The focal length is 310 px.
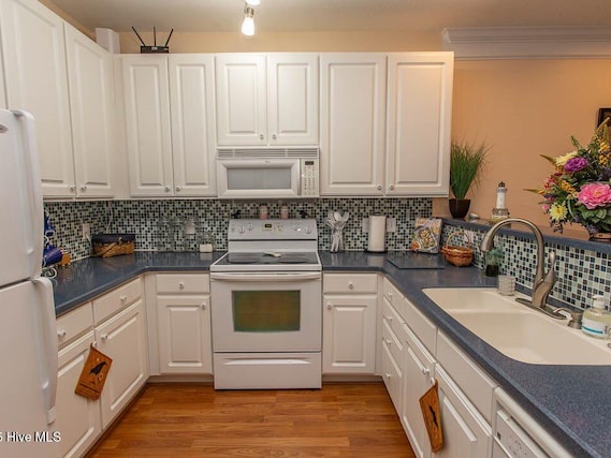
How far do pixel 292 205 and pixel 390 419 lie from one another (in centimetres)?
164

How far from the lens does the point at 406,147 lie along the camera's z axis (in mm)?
2265

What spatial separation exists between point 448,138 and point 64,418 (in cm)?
271

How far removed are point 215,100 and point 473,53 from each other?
201cm

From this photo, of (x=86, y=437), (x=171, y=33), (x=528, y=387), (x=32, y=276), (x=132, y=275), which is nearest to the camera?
(x=528, y=387)

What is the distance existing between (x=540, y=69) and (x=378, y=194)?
164cm

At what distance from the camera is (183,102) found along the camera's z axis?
223 centimetres

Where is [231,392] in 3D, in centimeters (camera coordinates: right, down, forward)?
(-51, 112, 216)

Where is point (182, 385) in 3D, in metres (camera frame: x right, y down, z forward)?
(-0.88, 1.12, 2.24)

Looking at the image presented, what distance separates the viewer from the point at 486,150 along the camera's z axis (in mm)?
2539

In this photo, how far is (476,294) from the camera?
153 cm

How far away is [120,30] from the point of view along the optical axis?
241 cm

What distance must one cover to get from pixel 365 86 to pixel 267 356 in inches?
78.4

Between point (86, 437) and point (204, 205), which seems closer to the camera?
point (86, 437)

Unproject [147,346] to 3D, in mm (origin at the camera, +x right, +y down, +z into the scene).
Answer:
(-1072, 802, 2135)

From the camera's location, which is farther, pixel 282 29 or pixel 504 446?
pixel 282 29

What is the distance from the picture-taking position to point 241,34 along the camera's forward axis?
96.8 inches

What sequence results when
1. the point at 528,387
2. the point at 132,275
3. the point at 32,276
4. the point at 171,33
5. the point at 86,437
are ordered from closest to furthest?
1. the point at 528,387
2. the point at 32,276
3. the point at 86,437
4. the point at 132,275
5. the point at 171,33

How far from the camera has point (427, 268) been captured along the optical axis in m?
1.98

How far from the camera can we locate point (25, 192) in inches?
39.5

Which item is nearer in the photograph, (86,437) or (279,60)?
(86,437)

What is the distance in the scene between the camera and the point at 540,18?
7.38ft

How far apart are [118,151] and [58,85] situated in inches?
23.6
